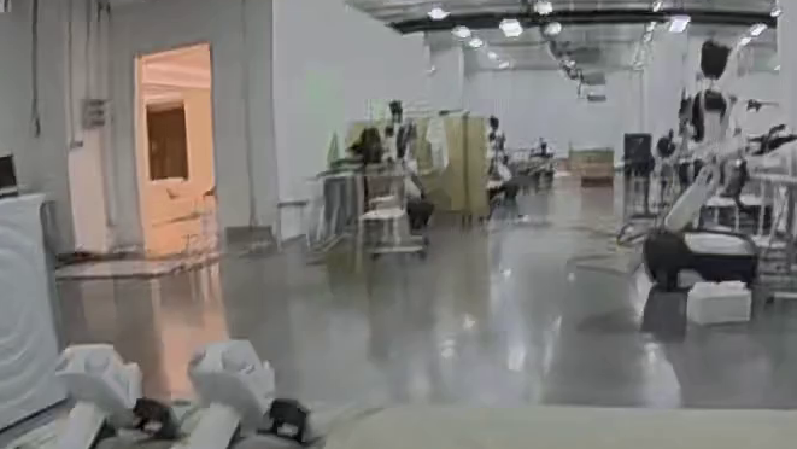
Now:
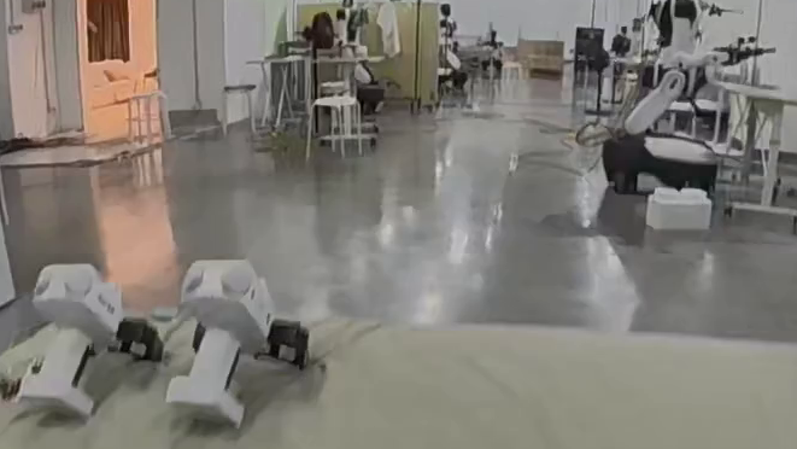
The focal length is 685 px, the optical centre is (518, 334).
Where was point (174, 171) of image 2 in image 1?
[231, 285]
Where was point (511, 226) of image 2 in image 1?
[565, 331]
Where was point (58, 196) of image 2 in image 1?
[118, 306]
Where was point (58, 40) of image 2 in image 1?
[118, 157]
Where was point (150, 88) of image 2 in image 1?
[208, 205]
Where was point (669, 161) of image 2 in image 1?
[708, 255]
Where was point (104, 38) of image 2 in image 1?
[164, 157]
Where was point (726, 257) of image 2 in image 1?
[773, 348]
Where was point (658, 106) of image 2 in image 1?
[696, 202]
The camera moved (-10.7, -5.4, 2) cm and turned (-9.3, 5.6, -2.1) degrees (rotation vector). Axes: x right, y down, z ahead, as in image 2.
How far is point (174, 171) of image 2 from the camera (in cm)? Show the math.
Same point in image 1: (231, 285)
Lens distortion: too large to triangulate
Depth ≈ 462.8 cm
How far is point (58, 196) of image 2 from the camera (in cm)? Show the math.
Same point in image 1: (118, 306)
Lens distortion: too large to triangulate
Depth ≈ 412.5 cm
